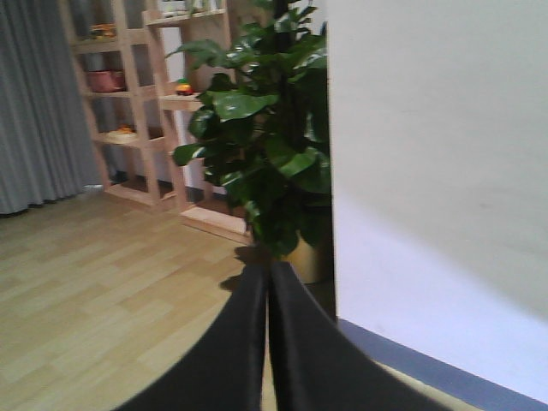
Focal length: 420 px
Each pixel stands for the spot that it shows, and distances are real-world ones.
The segment joining the point at 389,144 and the point at 350,150 has a length of 13 cm.
The z-distance from the camera to the point at 354,68 is 116 cm.
Of the point at 45,217 and the point at 350,150, the camera is farther from the point at 45,217.
The estimated depth of the point at 149,89 from the camera is 270 cm.
As the crow flies, the point at 351,44 to the point at 45,217 is 267 cm.
Of the pair the point at 389,144 and the point at 255,103, the one farther out is the point at 255,103.
